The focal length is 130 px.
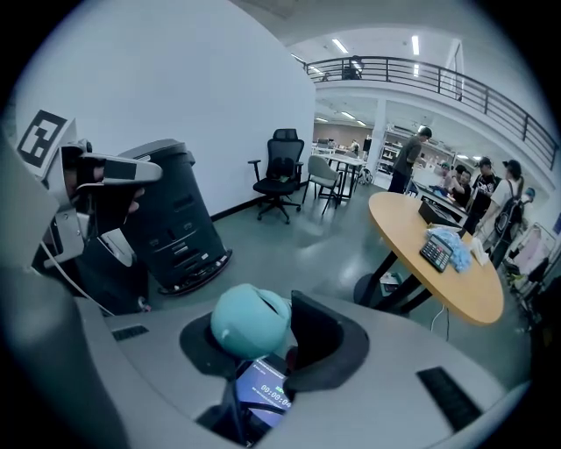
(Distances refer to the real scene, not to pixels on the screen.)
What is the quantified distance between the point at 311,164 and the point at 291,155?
0.29 meters

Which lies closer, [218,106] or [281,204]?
[218,106]

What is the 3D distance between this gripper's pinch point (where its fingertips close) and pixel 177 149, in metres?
0.79

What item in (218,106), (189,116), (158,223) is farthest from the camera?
(218,106)

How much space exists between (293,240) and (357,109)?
485.5 centimetres

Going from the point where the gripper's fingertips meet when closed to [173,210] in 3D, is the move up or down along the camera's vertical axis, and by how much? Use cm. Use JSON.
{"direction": "up", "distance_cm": 12.6}

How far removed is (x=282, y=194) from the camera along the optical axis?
4.907ft

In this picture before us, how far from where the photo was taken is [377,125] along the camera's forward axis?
2.53m

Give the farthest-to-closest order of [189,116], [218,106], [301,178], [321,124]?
[321,124], [301,178], [218,106], [189,116]

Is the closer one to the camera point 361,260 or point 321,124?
point 361,260

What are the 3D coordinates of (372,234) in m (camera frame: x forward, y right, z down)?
(1.622, 1.273, 0.153)

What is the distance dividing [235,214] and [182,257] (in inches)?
42.87

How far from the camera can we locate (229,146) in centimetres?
134.3

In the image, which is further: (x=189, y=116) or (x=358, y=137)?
(x=358, y=137)

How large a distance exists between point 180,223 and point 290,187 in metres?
1.20

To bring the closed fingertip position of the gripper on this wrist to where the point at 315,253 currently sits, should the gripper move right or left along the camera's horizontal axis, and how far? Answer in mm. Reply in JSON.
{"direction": "right", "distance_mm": 362}

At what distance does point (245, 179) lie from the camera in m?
1.72

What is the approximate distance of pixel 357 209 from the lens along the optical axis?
2138mm

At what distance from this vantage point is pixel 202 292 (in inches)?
35.57

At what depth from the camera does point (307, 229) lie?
1.64 m

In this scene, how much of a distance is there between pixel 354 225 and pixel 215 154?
6.575ft

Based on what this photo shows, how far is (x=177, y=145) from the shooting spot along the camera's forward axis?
0.52 metres

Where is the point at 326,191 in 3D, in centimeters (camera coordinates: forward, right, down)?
(254.0, 90.9, -64.1)

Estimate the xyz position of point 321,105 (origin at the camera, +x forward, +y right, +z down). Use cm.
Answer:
(369.7, 143.1, -420.9)

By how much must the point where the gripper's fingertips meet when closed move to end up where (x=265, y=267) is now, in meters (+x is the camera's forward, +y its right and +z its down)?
(1.058, -0.138, 0.350)

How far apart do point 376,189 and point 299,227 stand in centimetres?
293.0

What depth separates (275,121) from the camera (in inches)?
61.91
